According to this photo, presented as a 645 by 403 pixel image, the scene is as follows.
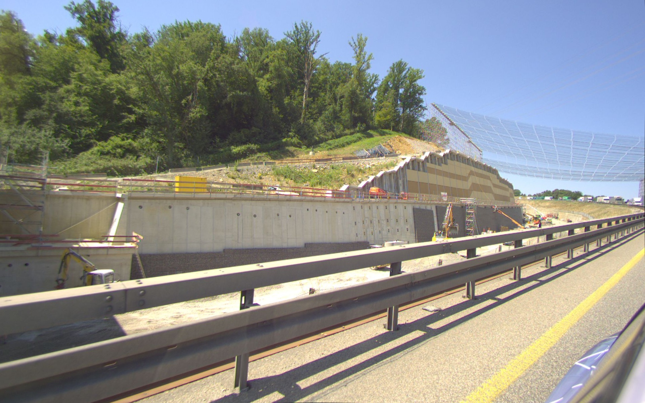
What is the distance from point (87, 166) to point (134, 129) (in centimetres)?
1397

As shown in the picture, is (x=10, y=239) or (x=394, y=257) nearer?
(x=10, y=239)

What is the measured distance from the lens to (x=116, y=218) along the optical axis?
28.0 metres

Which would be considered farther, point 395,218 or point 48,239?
point 395,218

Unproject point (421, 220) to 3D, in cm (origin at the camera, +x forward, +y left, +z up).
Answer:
(6237, -1929, -409)

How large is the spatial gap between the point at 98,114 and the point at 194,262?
4224 cm

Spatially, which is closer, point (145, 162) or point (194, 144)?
point (145, 162)

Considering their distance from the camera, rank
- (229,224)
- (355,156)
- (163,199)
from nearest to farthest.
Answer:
(163,199) → (229,224) → (355,156)

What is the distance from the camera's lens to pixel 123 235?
25.0 m

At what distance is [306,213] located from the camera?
139 ft

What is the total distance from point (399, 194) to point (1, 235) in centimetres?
5149

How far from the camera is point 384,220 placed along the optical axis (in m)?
56.4

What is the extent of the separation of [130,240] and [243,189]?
55.6 feet

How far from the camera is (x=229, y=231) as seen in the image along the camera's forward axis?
114 feet

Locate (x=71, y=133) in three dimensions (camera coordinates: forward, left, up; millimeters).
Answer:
(53439, 39621, 9971)

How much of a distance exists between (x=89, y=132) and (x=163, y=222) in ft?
124

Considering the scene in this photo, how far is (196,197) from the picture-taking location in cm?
3293

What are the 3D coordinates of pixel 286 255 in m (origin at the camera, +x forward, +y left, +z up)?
(38.92, 3.66, -6.51)

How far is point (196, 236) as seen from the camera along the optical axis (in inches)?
1271

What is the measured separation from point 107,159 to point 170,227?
30.4m

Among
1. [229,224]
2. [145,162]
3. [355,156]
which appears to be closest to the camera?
[229,224]

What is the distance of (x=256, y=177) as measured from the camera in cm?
5455

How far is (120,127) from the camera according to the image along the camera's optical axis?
213 feet
